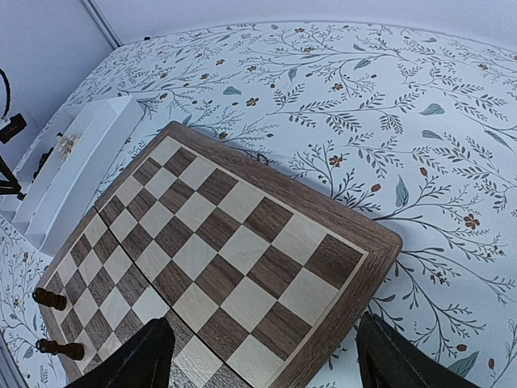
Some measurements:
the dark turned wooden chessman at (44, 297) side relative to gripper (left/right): left
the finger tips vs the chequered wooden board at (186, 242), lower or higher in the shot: lower
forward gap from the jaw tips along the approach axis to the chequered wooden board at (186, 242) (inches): 4.8
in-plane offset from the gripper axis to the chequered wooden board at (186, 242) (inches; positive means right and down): (-2.5, 1.8)
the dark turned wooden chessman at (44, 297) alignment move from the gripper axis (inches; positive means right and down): (-8.5, 3.6)
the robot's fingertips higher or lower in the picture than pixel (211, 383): higher
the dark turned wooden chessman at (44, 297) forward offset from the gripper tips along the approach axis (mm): 77
